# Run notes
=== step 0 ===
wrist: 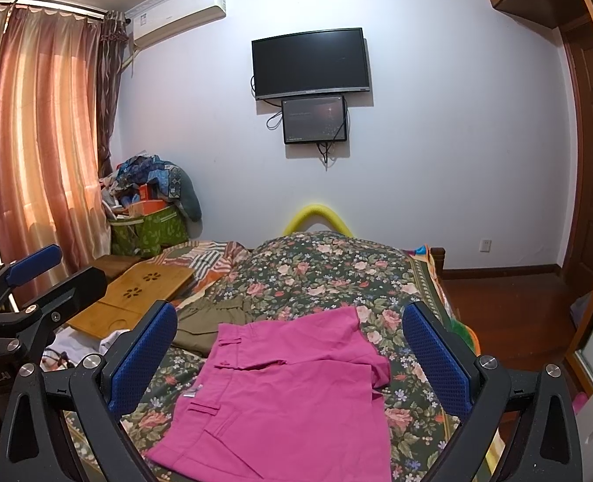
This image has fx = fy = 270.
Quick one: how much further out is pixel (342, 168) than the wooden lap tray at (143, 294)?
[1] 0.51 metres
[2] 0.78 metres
[2] 0.78 metres
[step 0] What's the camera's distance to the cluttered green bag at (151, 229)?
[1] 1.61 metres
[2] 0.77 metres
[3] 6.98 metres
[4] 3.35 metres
[1] 1.61 metres
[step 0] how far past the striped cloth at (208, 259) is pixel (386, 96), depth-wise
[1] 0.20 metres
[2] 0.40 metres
[1] 0.20 metres
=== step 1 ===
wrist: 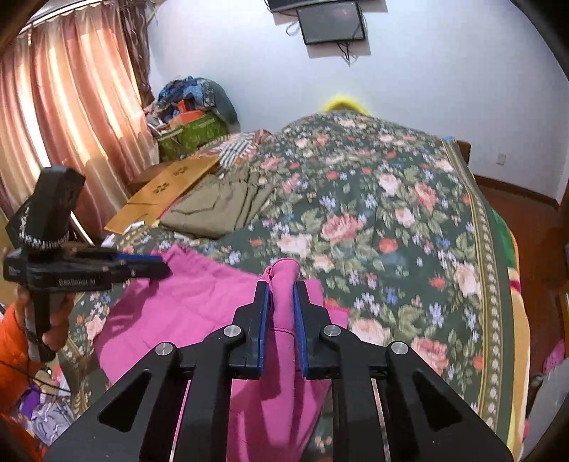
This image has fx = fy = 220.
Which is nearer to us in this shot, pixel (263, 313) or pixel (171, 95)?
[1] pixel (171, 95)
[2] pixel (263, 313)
[2] pixel (263, 313)
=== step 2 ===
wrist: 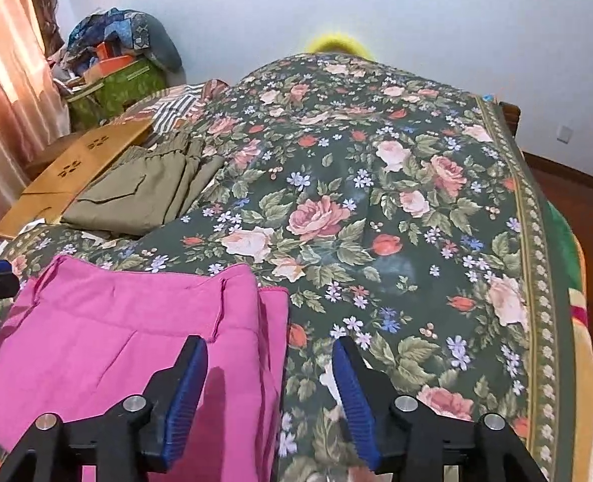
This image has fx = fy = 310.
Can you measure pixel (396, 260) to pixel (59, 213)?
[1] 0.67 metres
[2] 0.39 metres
[1] 0.67 metres
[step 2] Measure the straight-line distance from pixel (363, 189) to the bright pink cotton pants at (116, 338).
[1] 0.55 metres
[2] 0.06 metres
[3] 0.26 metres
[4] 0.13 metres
[3] 0.26 metres
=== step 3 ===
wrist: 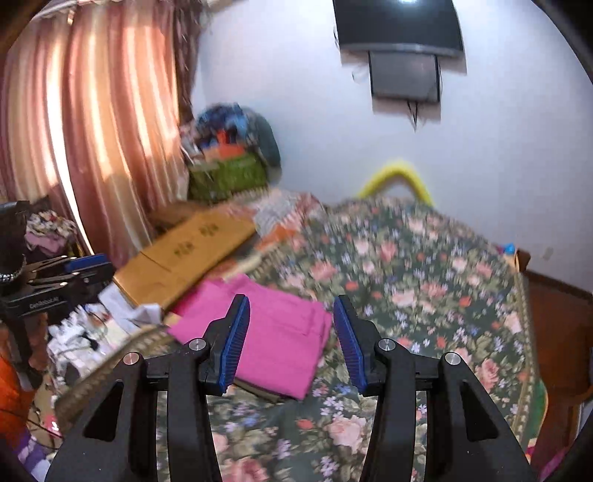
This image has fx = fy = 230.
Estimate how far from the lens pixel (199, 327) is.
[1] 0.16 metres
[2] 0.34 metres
[2] 0.34 metres
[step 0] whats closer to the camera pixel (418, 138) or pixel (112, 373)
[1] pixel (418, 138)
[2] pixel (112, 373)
[2] pixel (112, 373)
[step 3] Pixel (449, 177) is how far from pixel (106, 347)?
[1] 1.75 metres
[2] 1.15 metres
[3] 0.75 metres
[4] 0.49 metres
[1] 1.75 metres
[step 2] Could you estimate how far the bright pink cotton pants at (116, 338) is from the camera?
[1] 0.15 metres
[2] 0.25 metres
[1] 0.15 metres
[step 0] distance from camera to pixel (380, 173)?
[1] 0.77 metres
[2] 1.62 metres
[2] 1.62 metres
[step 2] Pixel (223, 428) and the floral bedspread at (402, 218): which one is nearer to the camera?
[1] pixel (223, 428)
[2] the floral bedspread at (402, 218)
[1] pixel (223, 428)
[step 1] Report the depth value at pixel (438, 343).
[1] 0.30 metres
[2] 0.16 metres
[2] 0.16 metres
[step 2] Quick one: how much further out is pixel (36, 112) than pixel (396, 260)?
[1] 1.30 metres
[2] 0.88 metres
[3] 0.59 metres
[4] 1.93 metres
[2] 0.88 metres
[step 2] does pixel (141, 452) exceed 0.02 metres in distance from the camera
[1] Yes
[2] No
[1] Yes
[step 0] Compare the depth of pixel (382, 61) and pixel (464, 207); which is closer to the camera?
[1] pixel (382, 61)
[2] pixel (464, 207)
[1] pixel (382, 61)
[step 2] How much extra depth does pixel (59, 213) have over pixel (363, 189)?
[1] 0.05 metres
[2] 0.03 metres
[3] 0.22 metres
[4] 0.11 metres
[3] 0.22 metres
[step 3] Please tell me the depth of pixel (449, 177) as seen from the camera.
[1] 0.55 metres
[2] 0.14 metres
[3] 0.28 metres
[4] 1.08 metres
[4] 1.08 metres
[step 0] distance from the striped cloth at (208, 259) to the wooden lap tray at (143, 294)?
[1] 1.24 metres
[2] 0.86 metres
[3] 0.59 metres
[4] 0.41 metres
[4] 0.41 metres
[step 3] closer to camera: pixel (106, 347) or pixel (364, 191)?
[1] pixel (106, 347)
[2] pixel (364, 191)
[1] pixel (106, 347)
